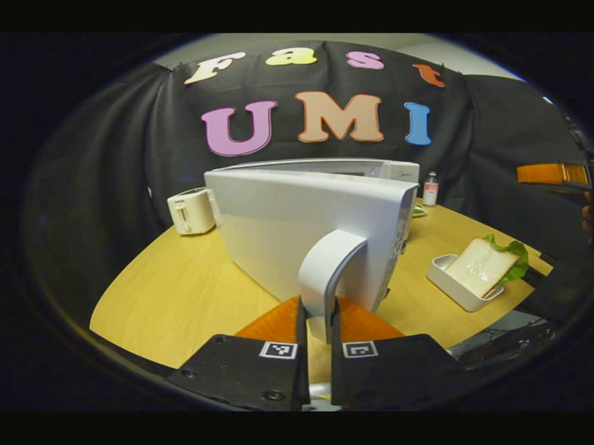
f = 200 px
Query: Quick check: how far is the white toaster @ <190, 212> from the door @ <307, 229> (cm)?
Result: I get 52.7 cm.
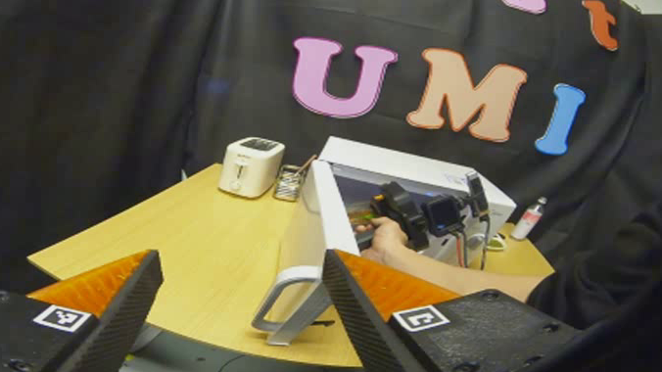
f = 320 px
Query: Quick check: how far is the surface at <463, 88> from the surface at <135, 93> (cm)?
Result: I get 96.9 cm.
